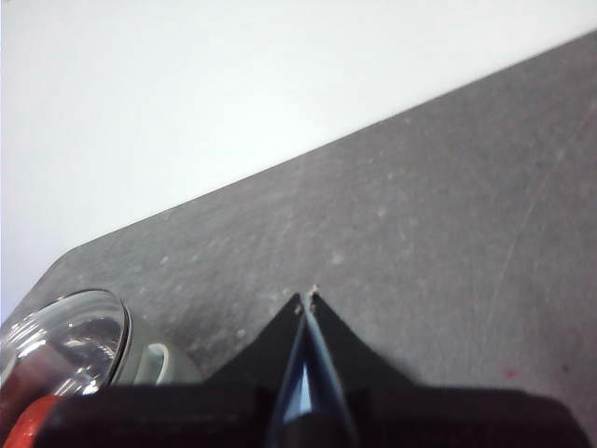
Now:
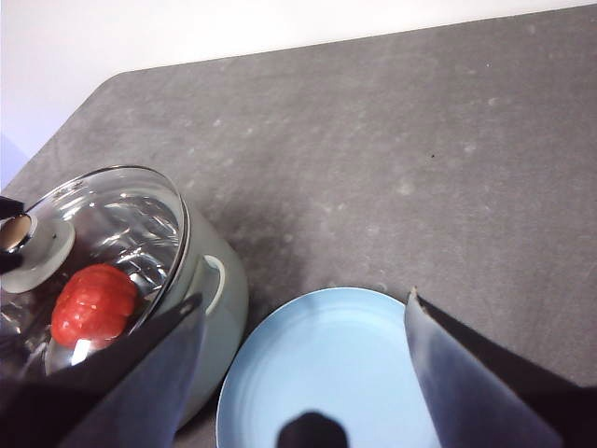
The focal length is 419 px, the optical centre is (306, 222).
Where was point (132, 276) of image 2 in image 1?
hidden
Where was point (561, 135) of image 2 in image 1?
[449, 182]
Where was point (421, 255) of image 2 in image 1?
[362, 306]
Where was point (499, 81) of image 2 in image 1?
[392, 161]
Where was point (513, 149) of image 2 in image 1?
[416, 203]
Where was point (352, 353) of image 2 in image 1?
hidden
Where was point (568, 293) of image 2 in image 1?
[492, 294]
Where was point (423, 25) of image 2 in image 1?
[325, 141]
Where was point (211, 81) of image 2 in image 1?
[156, 230]
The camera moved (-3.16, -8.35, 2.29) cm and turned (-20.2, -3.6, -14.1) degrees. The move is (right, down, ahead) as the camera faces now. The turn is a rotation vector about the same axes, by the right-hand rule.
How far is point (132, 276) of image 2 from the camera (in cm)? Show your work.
In image 1: hidden, so can't triangulate
Estimated depth ≈ 48.4 cm
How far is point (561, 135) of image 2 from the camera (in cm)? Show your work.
In image 1: (449, 182)
Lens distortion: small
Without the rotation = (449, 182) rotated by (20.2, 3.6, 14.1) degrees = (519, 65)
Parallax in y = 65 - 135 = -70 px
Pixels from centre = 65 - 222 = -157 px
Depth = (focal length × move down - pixels from centre × move ahead) / parallax = (419 × (-8.35) - (-157) × 2.29) / (-70) = (-3498.65 - (-359.53)) / (-70) = -3139.12 / (-70) = 44.8 cm
